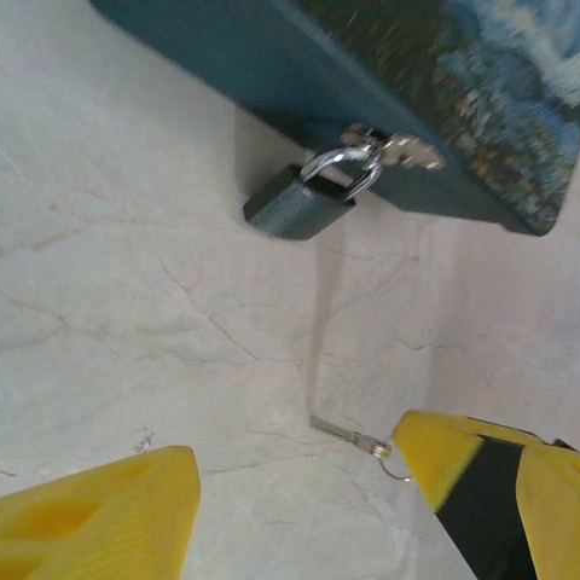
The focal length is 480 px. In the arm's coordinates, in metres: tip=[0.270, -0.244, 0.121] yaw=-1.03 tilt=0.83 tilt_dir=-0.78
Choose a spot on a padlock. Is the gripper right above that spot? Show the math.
Padlock: at (295, 204)
Spot straight below the gripper: (136, 341)
Gap right in the image ≈ 0.050 m
Gap up in the image ≈ 0.044 m
Image right, in the arm's axes = (cos(yaw), sin(yaw)) = (cos(-1.03), sin(-1.03)) = (0.515, -0.857)
Image up, in the arm's axes = (-sin(yaw), cos(yaw)) = (0.857, 0.515)
Move = gap right · image right + gap up · image up = 0.050 · (0.515, -0.857) + 0.044 · (0.857, 0.515) = (0.063, -0.020) m
Goal = tip + move = (0.270, -0.244) + (0.063, -0.020) = (0.333, -0.264) m
Distance to move = √(0.063² + (-0.020)²) = 0.066 m
Lined up (within 0.02 m)? 0.066 ≥ 0.02, so no
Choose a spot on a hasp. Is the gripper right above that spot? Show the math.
Hasp: at (398, 151)
Spot straight below the gripper: (136, 341)
Gap right in the image ≈ 0.063 m
Gap up in the image ≈ 0.061 m
Image right, in the arm's axes = (cos(yaw), sin(yaw)) = (cos(-1.03), sin(-1.03)) = (0.515, -0.857)
Image up, in the arm's axes = (-sin(yaw), cos(yaw)) = (0.857, 0.515)
Move = gap right · image right + gap up · image up = 0.063 · (0.515, -0.857) + 0.061 · (0.857, 0.515) = (0.085, -0.023) m
Goal = tip + move = (0.270, -0.244) + (0.085, -0.023) = (0.355, -0.267) m
Distance to move = √(0.085² + (-0.023)²) = 0.088 m
Lined up (within 0.02 m)? 0.088 ≥ 0.02, so no
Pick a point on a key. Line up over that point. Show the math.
Key: at (346, 435)
Spot straight below the gripper: (136, 341)
Gap right in the image ≈ 0.098 m
Gap up in the image ≈ -0.081 m
Image right, in the arm's axes = (cos(yaw), sin(yaw)) = (cos(-1.03), sin(-1.03)) = (0.515, -0.857)
Image up, in the arm's axes = (-sin(yaw), cos(yaw)) = (0.857, 0.515)
Move = gap right · image right + gap up · image up = 0.098 · (0.515, -0.857) + (-0.081) · (0.857, 0.515) = (-0.019, -0.126) m
Goal = tip + move = (0.270, -0.244) + (-0.019, -0.126) = (0.251, -0.370) m
Distance to move = √((-0.019)² + (-0.126)²) = 0.127 m
Lined up already (within 0.02 m)? 0.127 ≥ 0.02, so no
